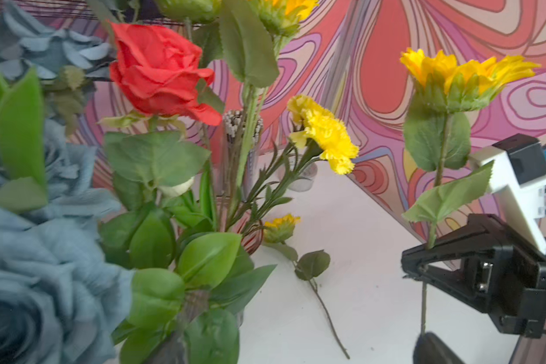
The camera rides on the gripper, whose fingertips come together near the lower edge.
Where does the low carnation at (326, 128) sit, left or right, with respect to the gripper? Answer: For the low carnation at (326, 128), it's right.
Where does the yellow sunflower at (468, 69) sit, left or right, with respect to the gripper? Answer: For the yellow sunflower at (468, 69), it's right.
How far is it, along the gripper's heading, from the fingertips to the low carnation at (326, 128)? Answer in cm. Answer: About 20.6 cm, forward only.
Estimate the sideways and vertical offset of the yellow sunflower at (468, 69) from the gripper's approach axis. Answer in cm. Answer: Shift 12.0 cm to the right and 6.1 cm up.
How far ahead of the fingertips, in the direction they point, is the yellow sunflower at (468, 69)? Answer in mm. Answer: 156 mm in the pointing direction.
